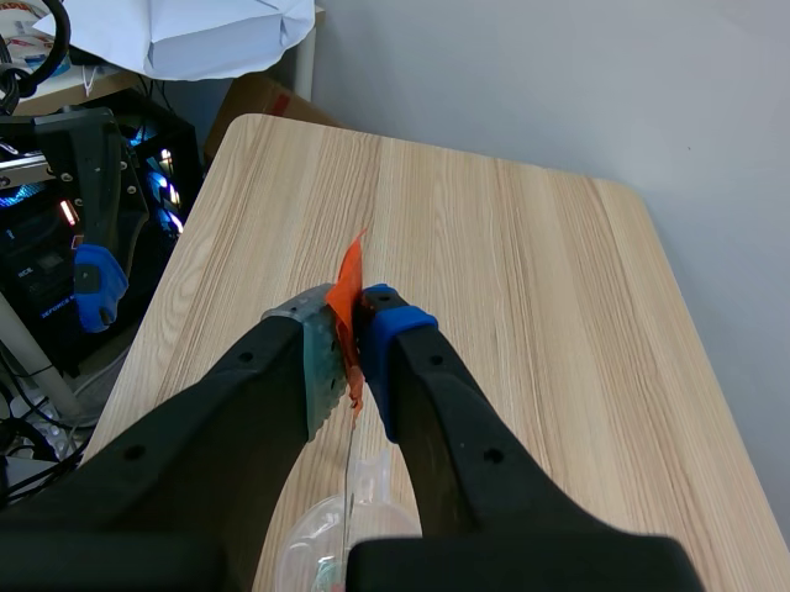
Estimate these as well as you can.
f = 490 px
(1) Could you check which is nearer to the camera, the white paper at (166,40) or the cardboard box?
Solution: The white paper
